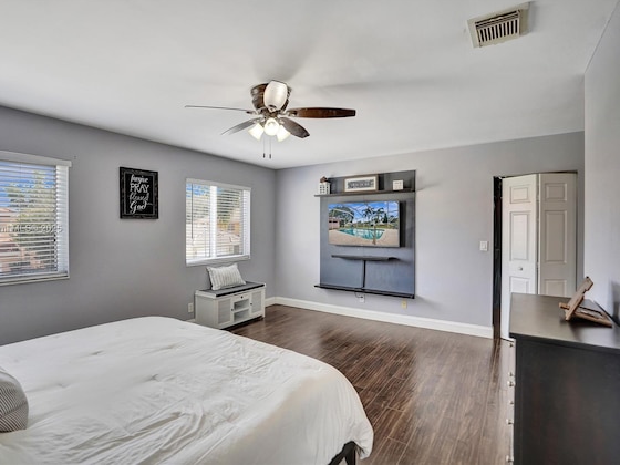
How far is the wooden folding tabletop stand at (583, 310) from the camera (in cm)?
155.2
